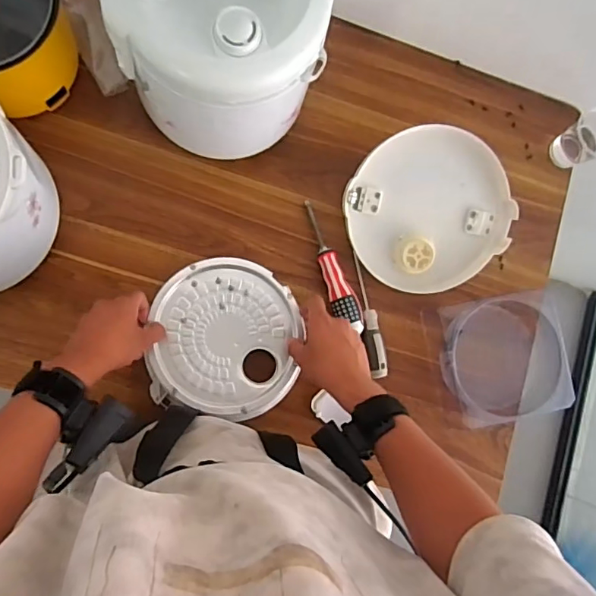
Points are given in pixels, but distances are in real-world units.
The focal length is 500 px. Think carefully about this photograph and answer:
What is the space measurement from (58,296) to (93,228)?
9.5 cm

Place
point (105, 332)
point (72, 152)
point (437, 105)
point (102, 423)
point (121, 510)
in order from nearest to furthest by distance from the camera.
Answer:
1. point (121, 510)
2. point (102, 423)
3. point (105, 332)
4. point (72, 152)
5. point (437, 105)

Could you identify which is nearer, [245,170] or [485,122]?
[245,170]

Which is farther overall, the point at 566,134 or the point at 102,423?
the point at 566,134

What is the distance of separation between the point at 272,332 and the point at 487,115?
1.492ft

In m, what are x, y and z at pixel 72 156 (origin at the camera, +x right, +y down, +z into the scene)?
(-0.282, -0.177, 0.627)

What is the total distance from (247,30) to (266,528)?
41.0 cm

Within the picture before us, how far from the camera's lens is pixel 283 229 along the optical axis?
66.5 centimetres

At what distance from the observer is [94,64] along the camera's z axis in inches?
24.99

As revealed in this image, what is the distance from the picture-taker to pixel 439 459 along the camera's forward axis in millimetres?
453

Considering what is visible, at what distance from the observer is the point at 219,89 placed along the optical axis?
0.477 m

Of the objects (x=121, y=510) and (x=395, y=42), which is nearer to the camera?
(x=121, y=510)

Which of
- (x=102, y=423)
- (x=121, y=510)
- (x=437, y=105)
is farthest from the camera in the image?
(x=437, y=105)

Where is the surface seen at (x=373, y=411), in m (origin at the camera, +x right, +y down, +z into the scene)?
(0.072, 0.109, 0.476)

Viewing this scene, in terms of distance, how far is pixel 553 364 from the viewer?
2.266 ft

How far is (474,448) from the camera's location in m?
0.673

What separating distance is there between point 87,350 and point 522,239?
60.2 cm

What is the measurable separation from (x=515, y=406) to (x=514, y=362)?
0.061 m

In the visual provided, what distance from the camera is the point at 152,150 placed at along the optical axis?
2.153 ft

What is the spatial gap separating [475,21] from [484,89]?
9.2 cm

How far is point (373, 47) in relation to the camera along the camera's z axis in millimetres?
726

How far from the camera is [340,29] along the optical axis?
72.1 centimetres

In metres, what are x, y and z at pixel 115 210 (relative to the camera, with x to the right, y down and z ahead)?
(-0.232, -0.110, 0.636)
